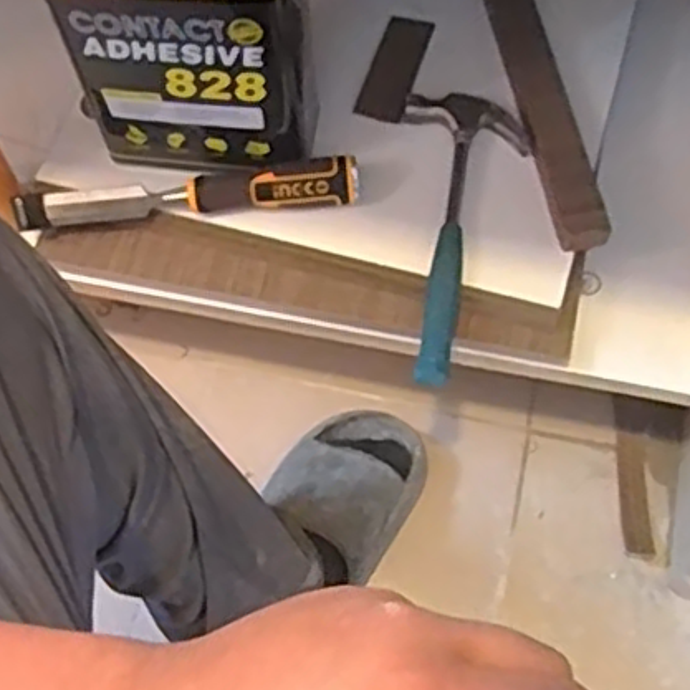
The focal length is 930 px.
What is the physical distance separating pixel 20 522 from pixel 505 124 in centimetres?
51.3

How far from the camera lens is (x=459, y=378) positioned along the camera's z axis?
883 millimetres

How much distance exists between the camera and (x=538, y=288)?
27.93 inches

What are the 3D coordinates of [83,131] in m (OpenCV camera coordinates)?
(-0.222, -0.180, 0.795)

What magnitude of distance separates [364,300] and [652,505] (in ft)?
1.07

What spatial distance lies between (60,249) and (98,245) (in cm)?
3.2

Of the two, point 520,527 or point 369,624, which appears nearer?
point 369,624

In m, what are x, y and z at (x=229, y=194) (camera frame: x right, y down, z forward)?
(-0.091, -0.118, 0.735)

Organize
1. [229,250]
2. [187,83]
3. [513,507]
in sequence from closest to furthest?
[187,83] → [229,250] → [513,507]

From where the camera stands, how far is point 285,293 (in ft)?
2.42

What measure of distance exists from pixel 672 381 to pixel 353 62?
38.1 centimetres

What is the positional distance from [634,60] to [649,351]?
0.961 feet

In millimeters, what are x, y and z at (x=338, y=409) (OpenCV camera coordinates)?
(-6, 60, 858)

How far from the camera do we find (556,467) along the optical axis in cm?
84.6

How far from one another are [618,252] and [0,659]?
62.5 cm

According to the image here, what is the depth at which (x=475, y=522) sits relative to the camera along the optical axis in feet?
2.70

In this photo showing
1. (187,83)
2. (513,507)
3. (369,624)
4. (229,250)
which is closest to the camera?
(369,624)

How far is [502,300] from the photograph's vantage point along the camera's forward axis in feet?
2.33

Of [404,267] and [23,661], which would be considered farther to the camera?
[404,267]

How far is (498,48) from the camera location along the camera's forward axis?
2.658ft

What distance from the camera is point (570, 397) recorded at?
873 millimetres

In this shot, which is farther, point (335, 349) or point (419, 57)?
point (335, 349)

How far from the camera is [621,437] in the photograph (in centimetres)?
85.2
